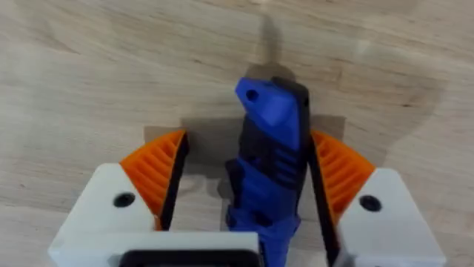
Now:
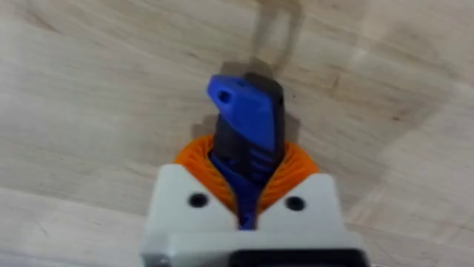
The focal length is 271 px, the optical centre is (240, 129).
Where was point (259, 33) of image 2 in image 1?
[259, 33]
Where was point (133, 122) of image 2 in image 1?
[147, 131]
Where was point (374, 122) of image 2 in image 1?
[383, 111]
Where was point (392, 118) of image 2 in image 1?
[401, 105]
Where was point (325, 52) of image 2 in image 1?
[325, 45]
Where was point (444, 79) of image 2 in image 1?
[449, 61]
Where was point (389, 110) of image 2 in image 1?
[398, 97]
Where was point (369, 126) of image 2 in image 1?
[379, 116]
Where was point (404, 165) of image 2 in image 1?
[421, 153]
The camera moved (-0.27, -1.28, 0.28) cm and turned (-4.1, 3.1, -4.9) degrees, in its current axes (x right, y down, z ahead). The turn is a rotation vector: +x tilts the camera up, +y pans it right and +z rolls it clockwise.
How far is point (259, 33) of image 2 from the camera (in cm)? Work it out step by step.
Same point in image 1: (259, 33)
Lens distortion: small
Corrected for the turn = (259, 33) rotated by (4.1, -3.1, 4.9) degrees = (254, 12)
Shift in y = 12 - 33 = -21 px
Pixels from centre = 12 - 129 = -117 px
Depth = (focal length * move down - pixels from centre * move ahead) / shift = (271 * (-1.28) - (-117) * 0.28) / (-21) = (-346.88 - (-32.76)) / (-21) = -314.12 / (-21) = 15.0 cm
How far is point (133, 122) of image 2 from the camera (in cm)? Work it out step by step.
Same point in image 1: (147, 131)
Lens distortion: small
Corrected for the turn = (147, 131) rotated by (4.1, -3.1, 4.9) degrees = (131, 103)
Shift in y = 103 - 122 = -19 px
Pixels from centre = 103 - 129 = -26 px
Depth = (focal length * move down - pixels from centre * move ahead) / shift = (271 * (-1.28) - (-26) * 0.28) / (-19) = (-346.88 - (-7.28)) / (-19) = -339.6 / (-19) = 17.9 cm
